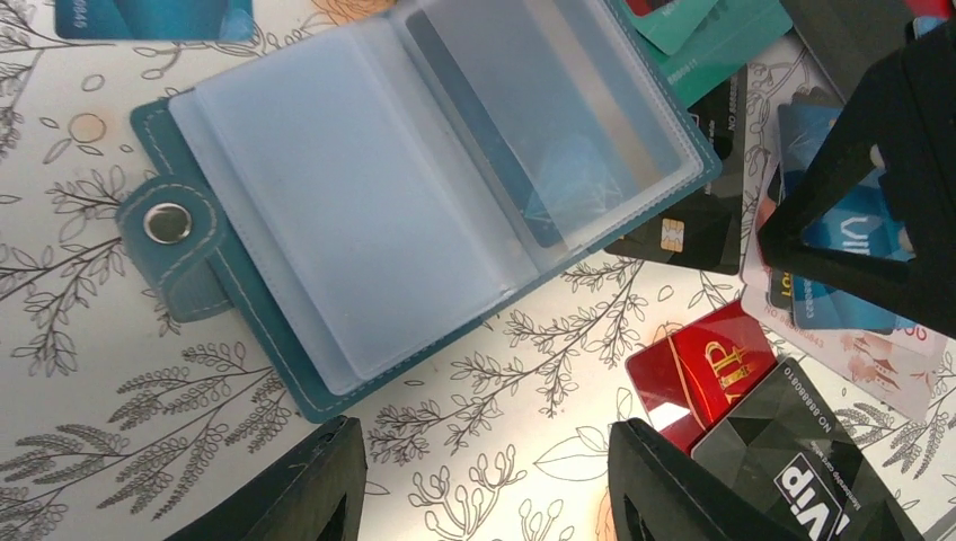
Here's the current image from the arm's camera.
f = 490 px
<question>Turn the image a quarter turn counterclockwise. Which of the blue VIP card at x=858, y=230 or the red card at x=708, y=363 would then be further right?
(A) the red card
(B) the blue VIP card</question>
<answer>A</answer>
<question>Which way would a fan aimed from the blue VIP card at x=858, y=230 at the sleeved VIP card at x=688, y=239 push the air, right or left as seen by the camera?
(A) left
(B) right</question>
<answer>A</answer>
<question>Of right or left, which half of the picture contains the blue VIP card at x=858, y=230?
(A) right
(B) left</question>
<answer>A</answer>
